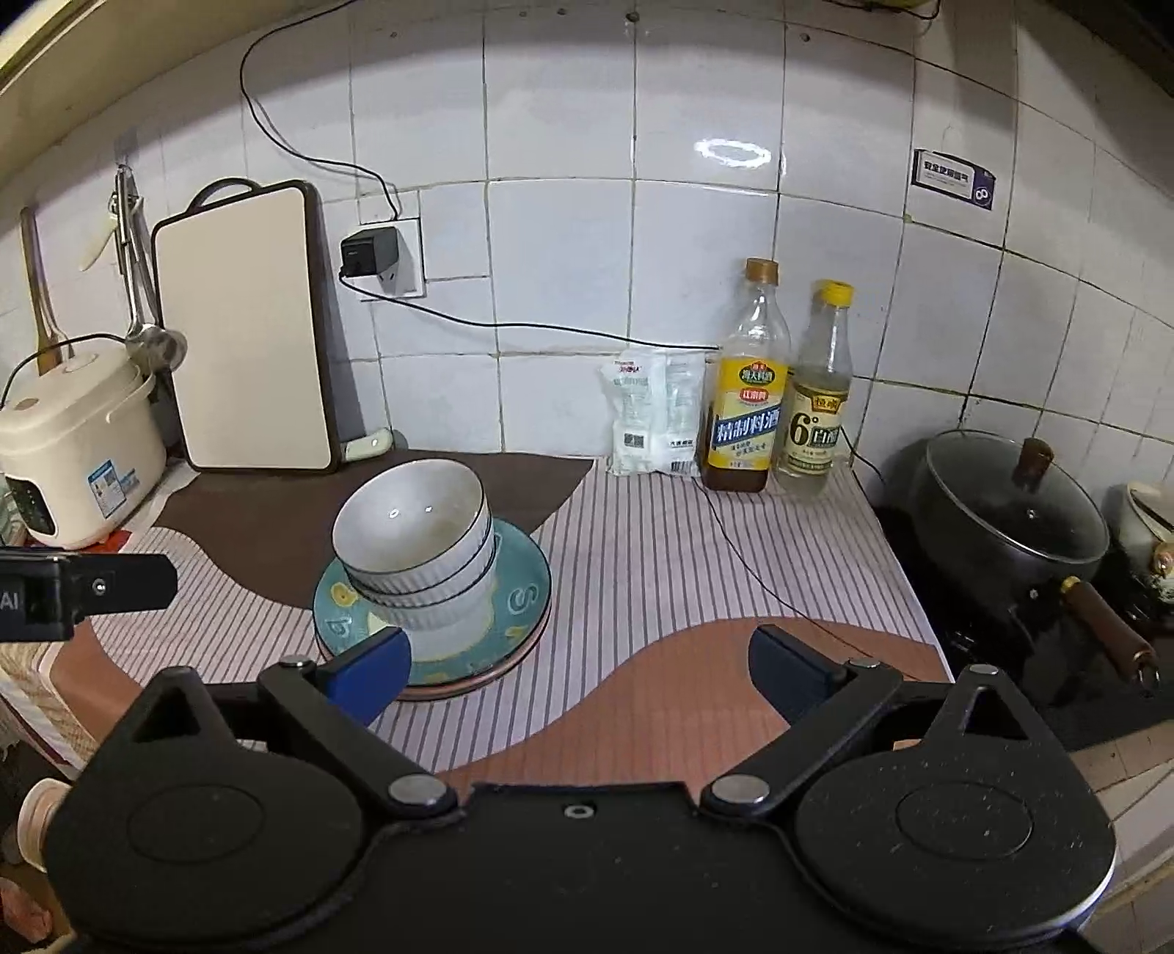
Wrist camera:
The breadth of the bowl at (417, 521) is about 4.6 inches.
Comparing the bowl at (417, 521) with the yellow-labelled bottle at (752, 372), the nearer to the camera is the bowl.
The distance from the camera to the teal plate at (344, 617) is 16.7 inches.
